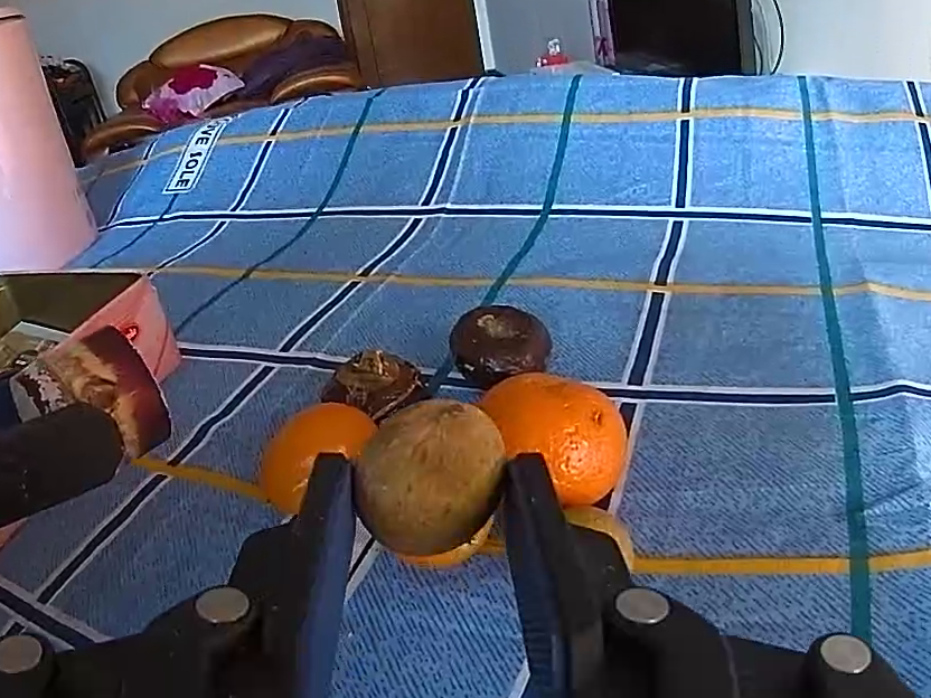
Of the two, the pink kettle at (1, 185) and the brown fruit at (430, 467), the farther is the pink kettle.
